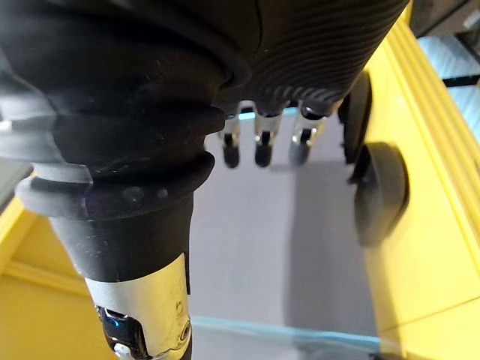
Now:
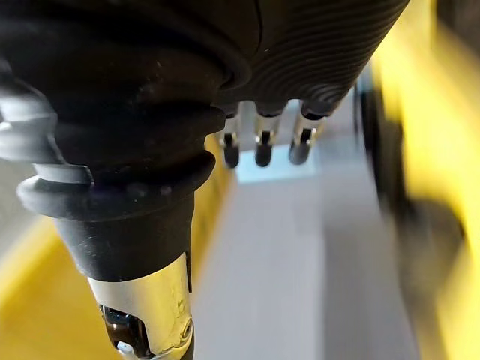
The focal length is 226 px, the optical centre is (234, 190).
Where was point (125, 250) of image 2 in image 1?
on the gripper
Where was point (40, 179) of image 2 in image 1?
on the gripper
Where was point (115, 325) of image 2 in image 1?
on the gripper
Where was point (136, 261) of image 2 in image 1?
on the gripper
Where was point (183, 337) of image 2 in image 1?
on the gripper
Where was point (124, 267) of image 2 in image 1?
on the gripper
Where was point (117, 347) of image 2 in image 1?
on the gripper
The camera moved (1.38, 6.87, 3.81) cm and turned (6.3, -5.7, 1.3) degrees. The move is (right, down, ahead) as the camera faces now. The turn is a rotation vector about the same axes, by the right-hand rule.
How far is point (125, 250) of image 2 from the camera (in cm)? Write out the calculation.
Same point in image 1: it moves with the camera, so can't triangulate
Depth by eye ≈ 7.3 cm
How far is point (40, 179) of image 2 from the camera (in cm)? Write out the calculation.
Same point in image 1: it moves with the camera, so can't triangulate
Depth by eye ≈ 6.1 cm
